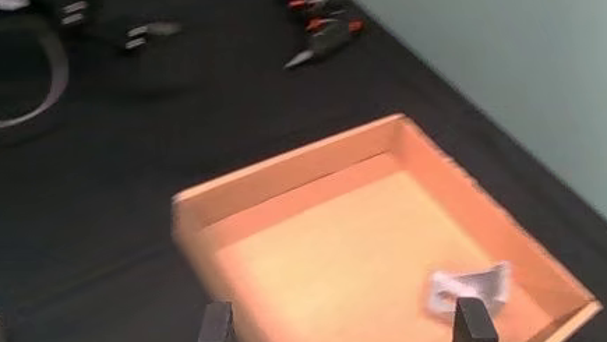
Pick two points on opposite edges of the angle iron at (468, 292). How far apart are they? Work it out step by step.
True size ≈ 5.6 cm
Endpoints: (426, 298), (508, 288)
Size in pixels = √((508 - 426)² + (298 - 288)²) = 83 px
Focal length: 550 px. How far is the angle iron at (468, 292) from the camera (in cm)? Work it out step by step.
Depth = focal length × true size / size in pixels = 550 × 5.6 / 83 = 37.1 cm
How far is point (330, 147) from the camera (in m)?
0.418
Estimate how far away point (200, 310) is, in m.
0.338
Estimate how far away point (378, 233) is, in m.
0.408
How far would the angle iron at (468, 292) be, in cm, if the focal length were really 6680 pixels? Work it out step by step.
Depth = focal length × true size / size in pixels = 6680 × 5.6 / 83 = 450.7 cm
